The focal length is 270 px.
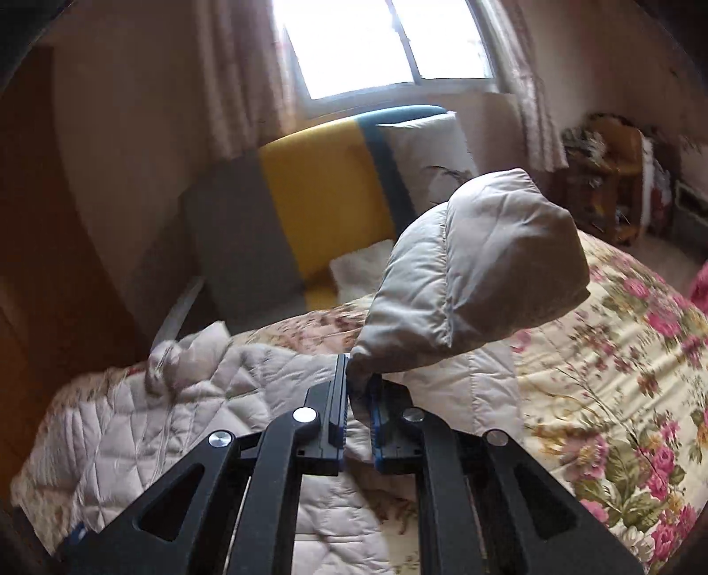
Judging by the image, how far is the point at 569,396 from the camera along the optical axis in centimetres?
19.5

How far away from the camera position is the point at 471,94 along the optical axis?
1.024 meters

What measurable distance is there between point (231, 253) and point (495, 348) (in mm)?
914

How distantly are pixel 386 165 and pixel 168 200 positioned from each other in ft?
3.289

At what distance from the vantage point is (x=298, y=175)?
0.861 meters

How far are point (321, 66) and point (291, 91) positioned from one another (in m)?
0.255

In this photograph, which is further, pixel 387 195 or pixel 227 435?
pixel 387 195

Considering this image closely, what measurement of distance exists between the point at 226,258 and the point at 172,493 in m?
0.994

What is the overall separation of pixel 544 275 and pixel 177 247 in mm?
1419

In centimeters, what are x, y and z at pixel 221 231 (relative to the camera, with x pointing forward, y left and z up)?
(88.9, 48.4, 23.1)

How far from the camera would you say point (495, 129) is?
3.629ft

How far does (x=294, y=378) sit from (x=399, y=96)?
1.312 meters

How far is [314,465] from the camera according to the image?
0.063m

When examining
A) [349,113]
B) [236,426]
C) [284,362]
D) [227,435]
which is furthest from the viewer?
[349,113]

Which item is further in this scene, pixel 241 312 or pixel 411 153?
pixel 241 312

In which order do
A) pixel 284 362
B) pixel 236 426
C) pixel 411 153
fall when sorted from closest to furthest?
1. pixel 236 426
2. pixel 284 362
3. pixel 411 153

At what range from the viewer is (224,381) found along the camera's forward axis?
0.304 m

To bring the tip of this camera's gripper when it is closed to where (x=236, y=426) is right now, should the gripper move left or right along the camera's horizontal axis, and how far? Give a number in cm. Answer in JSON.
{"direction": "left", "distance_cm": 12.3}

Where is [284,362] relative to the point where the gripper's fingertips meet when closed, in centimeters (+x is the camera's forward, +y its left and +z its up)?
(18.2, 8.4, -4.4)

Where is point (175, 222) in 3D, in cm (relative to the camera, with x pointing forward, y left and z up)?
(106.1, 85.5, 34.7)

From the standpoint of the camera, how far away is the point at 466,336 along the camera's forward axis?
80 millimetres

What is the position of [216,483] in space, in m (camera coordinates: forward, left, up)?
(0.047, 0.033, -0.045)

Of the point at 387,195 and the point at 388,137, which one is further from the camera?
the point at 387,195

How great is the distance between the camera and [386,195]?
35.72 inches

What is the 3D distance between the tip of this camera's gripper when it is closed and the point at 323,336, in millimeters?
251

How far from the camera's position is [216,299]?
0.965 metres

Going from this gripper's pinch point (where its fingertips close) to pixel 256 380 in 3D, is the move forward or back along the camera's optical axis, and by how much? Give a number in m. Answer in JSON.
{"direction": "forward", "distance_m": 0.162}
